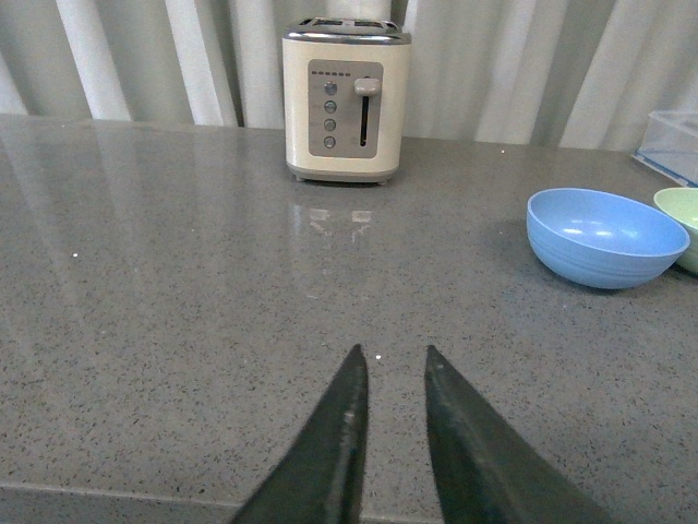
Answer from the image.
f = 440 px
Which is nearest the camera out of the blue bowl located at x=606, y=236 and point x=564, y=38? blue bowl located at x=606, y=236
